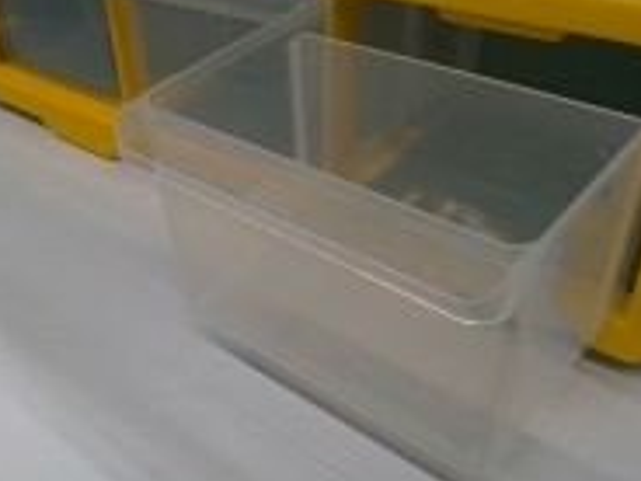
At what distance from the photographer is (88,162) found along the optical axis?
38.5 cm

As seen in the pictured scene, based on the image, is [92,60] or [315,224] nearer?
[315,224]

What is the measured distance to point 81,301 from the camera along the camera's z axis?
296 millimetres

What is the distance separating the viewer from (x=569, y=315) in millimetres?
213

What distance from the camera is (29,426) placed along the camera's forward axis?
9.58 inches

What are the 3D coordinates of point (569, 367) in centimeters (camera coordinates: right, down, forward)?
(7.6, 4.0, 24.5)

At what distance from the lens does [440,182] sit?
24.9 centimetres

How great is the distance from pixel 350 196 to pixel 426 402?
6.3cm

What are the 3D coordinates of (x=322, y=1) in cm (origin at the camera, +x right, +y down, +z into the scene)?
(0.0, -8.1, 26.3)

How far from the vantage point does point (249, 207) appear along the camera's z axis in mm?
181

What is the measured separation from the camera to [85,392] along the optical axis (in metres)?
0.26

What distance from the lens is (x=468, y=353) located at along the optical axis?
179 millimetres

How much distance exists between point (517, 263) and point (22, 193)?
0.28m

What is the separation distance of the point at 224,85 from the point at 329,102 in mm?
40

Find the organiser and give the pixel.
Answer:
[405,193]

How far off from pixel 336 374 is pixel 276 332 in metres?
0.02

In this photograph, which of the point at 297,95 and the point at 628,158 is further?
the point at 297,95

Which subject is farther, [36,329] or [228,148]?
[36,329]
